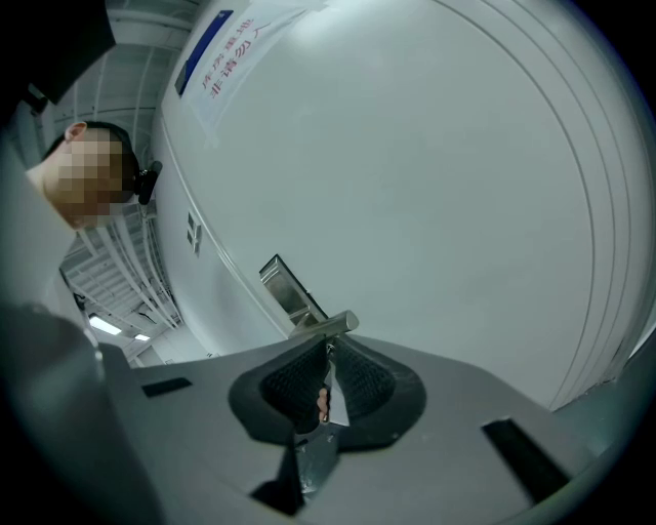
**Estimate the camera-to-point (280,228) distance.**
~0.251 meters

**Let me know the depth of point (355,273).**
~0.217 meters

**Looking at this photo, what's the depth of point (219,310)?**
~0.677 meters

